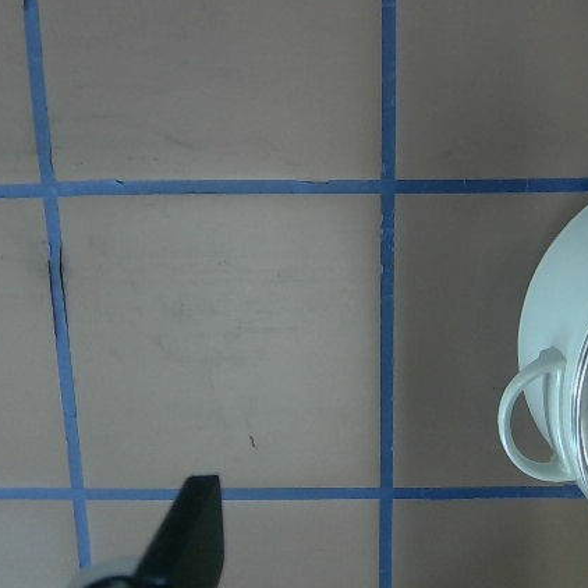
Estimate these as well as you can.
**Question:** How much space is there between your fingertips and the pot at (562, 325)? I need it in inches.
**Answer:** 9.0 in

